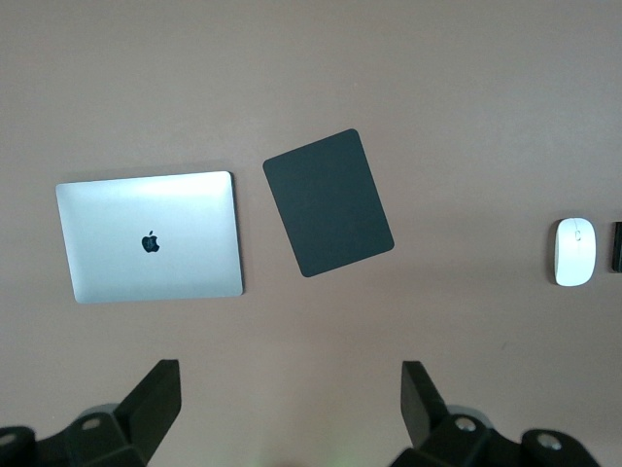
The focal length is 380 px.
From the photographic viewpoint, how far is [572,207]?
1.993ft

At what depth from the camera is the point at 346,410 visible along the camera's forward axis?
68.4 cm

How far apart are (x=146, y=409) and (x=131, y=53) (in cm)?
64.2

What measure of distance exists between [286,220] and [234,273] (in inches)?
4.99

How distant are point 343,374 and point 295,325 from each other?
0.124 m

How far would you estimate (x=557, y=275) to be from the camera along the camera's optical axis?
23.99 inches

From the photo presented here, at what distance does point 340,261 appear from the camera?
0.638 m

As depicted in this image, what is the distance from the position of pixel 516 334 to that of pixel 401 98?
17.44 inches

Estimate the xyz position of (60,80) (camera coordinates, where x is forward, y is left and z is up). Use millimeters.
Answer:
(612, 416, 258)

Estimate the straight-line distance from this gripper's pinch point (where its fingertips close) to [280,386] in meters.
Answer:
0.561

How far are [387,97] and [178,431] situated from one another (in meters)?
0.705

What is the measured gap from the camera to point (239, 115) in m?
0.608

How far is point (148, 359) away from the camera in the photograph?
2.251 ft

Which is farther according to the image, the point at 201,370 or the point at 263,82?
the point at 201,370

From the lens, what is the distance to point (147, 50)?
0.598 m

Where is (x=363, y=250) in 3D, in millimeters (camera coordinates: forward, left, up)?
(633, -84, -21)

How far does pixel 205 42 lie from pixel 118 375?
60.5cm

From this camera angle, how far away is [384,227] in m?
0.625

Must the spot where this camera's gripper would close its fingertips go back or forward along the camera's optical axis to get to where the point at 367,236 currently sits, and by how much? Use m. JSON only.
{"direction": "forward", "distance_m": 0.465}

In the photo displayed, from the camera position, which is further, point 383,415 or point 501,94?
point 383,415

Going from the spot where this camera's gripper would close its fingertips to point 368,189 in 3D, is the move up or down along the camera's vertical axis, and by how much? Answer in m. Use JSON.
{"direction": "up", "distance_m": 0.141}

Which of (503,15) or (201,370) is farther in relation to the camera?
(201,370)

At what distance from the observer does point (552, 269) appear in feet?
2.051

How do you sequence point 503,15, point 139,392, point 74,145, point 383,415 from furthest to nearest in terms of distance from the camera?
1. point 383,415
2. point 74,145
3. point 503,15
4. point 139,392

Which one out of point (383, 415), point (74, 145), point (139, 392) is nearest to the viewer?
point (139, 392)

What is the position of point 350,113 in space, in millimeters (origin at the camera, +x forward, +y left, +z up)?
(599, -58, 198)

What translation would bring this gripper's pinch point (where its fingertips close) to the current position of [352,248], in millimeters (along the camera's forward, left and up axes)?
(469, -74, 44)
